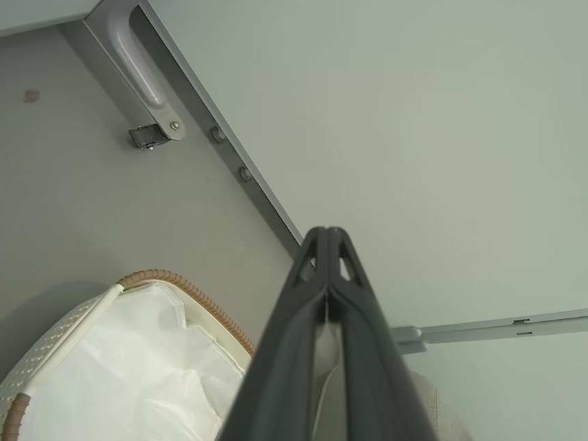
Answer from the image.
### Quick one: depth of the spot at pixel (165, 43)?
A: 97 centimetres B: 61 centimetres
B: 61 centimetres

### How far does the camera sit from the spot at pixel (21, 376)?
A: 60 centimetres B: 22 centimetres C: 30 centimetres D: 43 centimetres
C: 30 centimetres

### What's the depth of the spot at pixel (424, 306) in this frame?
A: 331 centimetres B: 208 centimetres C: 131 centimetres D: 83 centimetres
D: 83 centimetres

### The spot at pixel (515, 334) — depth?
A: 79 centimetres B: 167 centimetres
A: 79 centimetres

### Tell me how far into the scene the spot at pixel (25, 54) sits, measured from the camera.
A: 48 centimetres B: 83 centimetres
A: 48 centimetres

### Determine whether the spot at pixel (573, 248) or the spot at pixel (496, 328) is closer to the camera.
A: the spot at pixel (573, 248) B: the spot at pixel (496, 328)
A: the spot at pixel (573, 248)

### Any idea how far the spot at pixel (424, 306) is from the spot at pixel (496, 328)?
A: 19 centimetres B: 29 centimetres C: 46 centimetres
A: 19 centimetres

